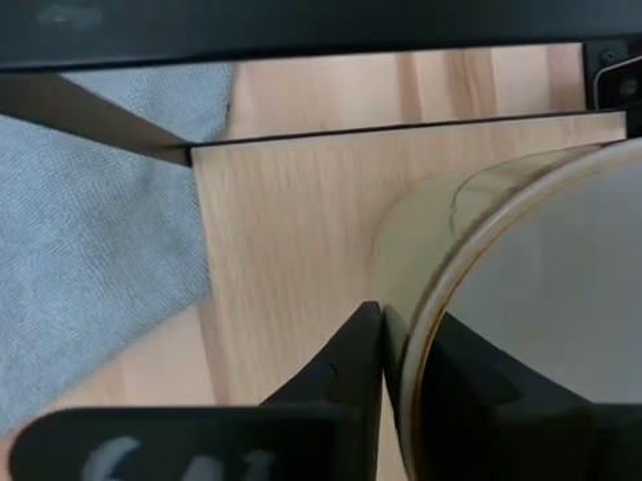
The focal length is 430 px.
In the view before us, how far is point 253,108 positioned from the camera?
0.23 meters

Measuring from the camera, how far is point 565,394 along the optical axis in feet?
0.19

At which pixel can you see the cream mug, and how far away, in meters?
(591,294), 0.106 meters

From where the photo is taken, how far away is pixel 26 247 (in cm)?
21.4

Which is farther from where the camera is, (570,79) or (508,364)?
(570,79)

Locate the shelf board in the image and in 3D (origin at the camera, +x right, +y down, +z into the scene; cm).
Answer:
[284, 214], at (-1.6, -1.1, 19.1)

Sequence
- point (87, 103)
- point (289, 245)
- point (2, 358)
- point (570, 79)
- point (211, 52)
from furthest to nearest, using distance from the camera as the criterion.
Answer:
point (570, 79)
point (2, 358)
point (289, 245)
point (87, 103)
point (211, 52)

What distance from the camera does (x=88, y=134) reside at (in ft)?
0.32

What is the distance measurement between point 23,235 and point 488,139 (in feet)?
0.73

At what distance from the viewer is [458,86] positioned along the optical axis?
23.7 centimetres

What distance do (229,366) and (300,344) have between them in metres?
0.03

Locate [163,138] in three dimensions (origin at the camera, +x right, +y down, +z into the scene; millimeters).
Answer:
(-53, -35, 151)

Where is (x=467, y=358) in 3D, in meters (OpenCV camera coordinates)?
(0.025, 0.020, 0.071)

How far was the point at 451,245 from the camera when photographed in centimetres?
7.2

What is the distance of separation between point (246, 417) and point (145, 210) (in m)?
0.20

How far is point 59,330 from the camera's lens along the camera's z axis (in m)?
0.22

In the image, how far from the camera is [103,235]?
21.2 centimetres

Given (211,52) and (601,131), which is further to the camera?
(601,131)

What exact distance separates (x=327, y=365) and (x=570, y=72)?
252 mm
